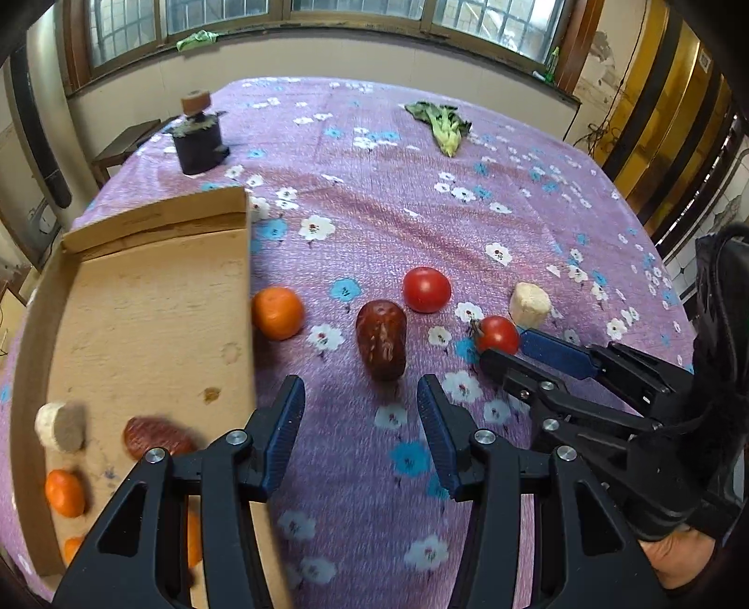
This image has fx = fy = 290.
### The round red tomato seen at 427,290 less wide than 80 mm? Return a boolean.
true

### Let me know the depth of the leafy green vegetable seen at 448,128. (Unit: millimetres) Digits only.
334

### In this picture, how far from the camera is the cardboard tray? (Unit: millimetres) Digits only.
162

